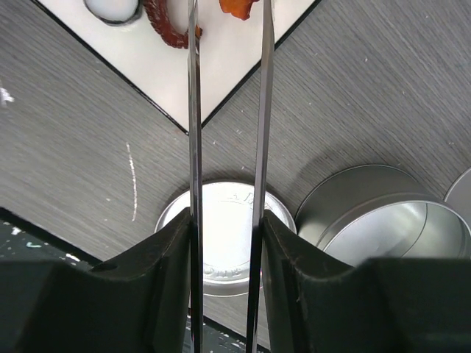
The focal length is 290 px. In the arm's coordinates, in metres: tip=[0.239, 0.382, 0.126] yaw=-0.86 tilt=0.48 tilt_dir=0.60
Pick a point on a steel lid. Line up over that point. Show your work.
Steel lid: at (458, 195)
Spot straight below the gripper: (221, 150)
Gap right in the image ≈ 0.235 m
Gap up in the image ≈ -0.051 m
Image right, in the arm's axes = (cos(yaw), sin(yaw)) = (cos(-0.86), sin(-0.86)) = (0.652, -0.758)
Image up, in the arm's axes = (-sin(yaw), cos(yaw)) = (0.758, 0.652)
Move = gap right × image right + gap up × image up = 0.235 × (0.652, -0.758) + (-0.051) × (0.758, 0.652) = (0.115, -0.211) m
Goal = tip + move = (0.239, 0.382) + (0.115, -0.211) = (0.354, 0.171) m
Distance to move = √(0.115² + (-0.211)²) = 0.240 m
Lined up before the move (within 0.02 m)? 0.240 ≥ 0.02, so no
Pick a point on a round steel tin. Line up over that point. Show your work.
Round steel tin: at (228, 200)
Spot straight below the gripper: (221, 150)
Gap right in the image ≈ 0.005 m
Gap up in the image ≈ -0.049 m
Image right, in the arm's axes = (cos(yaw), sin(yaw)) = (cos(-0.86), sin(-0.86)) = (0.652, -0.758)
Image up, in the arm's axes = (-sin(yaw), cos(yaw)) = (0.758, 0.652)
Move = gap right × image right + gap up × image up = 0.005 × (0.652, -0.758) + (-0.049) × (0.758, 0.652) = (-0.034, -0.036) m
Goal = tip + move = (0.239, 0.382) + (-0.034, -0.036) = (0.205, 0.346) m
Distance to move = √((-0.034)² + (-0.036)²) = 0.050 m
Lined up before the move (within 0.02 m)? 0.050 ≥ 0.02, so no
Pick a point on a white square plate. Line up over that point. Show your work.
White square plate: at (133, 48)
Spot straight below the gripper: (221, 150)
Gap right in the image ≈ -0.061 m
Gap up in the image ≈ 0.081 m
Image right, in the arm's axes = (cos(yaw), sin(yaw)) = (cos(-0.86), sin(-0.86)) = (0.652, -0.758)
Image up, in the arm's axes = (-sin(yaw), cos(yaw)) = (0.758, 0.652)
Move = gap right × image right + gap up × image up = -0.061 × (0.652, -0.758) + 0.081 × (0.758, 0.652) = (0.022, 0.099) m
Goal = tip + move = (0.239, 0.382) + (0.022, 0.099) = (0.261, 0.481) m
Distance to move = √(0.022² + 0.099²) = 0.101 m
Lined up before the move (within 0.02 m)? 0.101 ≥ 0.02, so no
